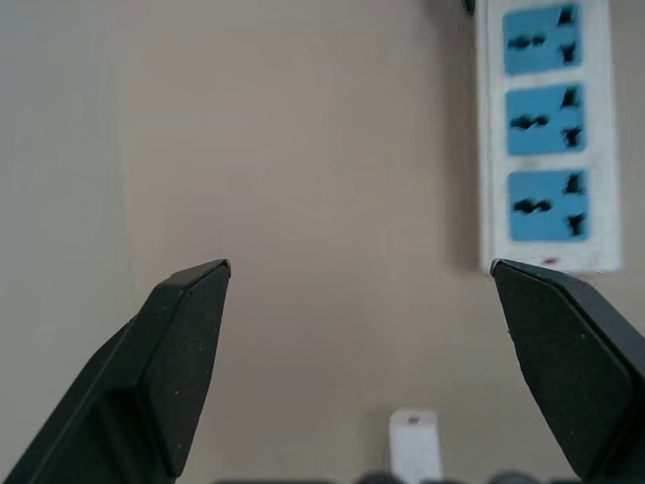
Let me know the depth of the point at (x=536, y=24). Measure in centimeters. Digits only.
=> 18.2
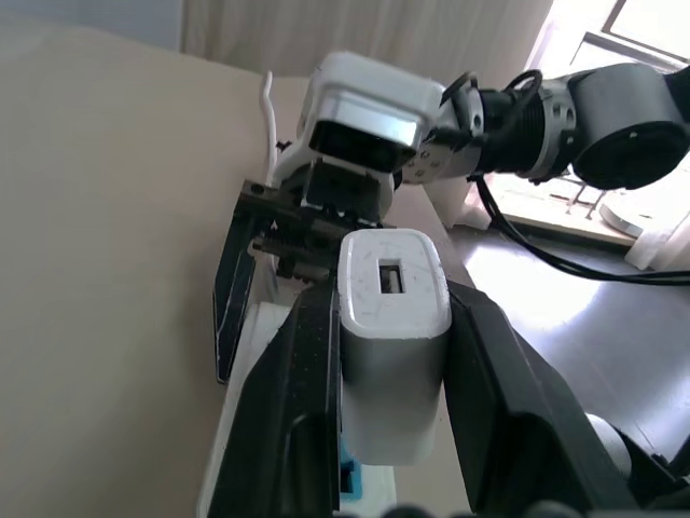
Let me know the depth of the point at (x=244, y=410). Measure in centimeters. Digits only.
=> 6.1
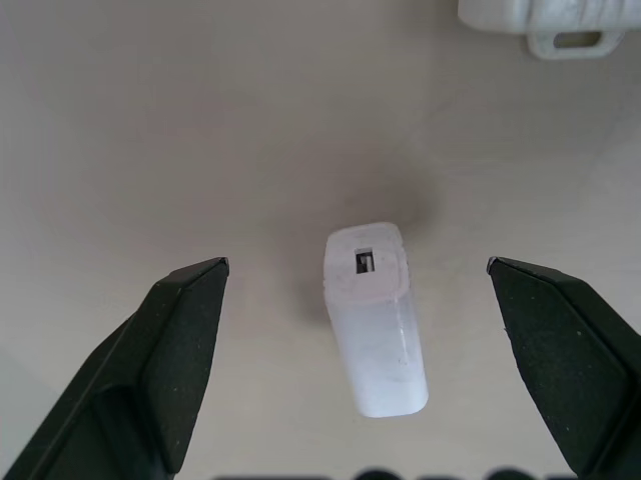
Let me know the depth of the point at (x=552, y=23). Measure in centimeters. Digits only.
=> 7.7
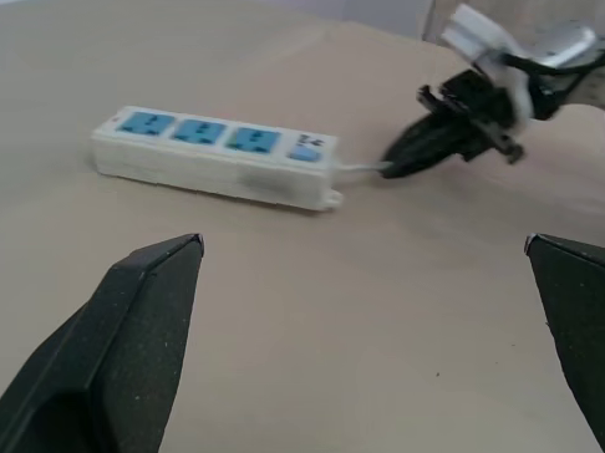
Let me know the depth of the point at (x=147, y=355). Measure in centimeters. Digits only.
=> 7.4
